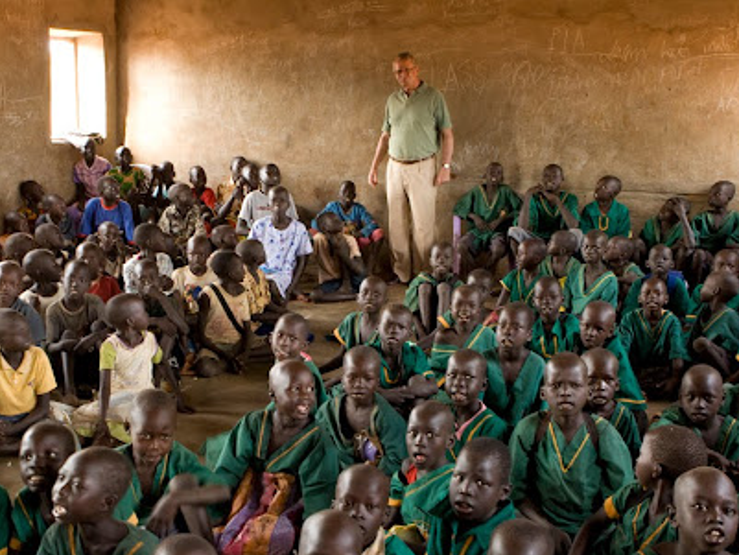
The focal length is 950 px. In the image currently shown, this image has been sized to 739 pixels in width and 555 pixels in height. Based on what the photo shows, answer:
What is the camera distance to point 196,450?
15.5 feet

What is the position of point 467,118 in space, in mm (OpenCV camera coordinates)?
(929, -1525, 9284)

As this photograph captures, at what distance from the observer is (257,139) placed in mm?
9991

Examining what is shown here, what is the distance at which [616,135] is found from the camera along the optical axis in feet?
29.3

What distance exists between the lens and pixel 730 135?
8.63 meters

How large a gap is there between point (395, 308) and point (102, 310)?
5.79ft

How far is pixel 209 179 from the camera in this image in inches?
404

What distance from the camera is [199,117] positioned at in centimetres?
1014

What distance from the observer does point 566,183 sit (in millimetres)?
9138

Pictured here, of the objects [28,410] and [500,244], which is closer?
[28,410]

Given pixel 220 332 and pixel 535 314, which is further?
pixel 220 332

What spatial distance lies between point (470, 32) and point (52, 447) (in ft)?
23.4

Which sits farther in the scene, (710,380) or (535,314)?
(535,314)

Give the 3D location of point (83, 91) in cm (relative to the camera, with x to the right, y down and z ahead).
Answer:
(-314, -205, 1024)

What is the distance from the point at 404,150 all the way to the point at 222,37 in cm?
272

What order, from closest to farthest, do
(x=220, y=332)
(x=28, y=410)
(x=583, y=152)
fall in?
1. (x=28, y=410)
2. (x=220, y=332)
3. (x=583, y=152)

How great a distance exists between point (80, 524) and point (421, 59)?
728 cm

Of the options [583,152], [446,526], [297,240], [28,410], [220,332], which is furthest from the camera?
[583,152]

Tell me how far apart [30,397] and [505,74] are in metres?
6.01

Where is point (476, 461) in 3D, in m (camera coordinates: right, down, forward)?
(0.31, 0.54, 2.82)

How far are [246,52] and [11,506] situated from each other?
7.54 meters

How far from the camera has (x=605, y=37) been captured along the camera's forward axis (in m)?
8.79

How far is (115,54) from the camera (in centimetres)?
1033
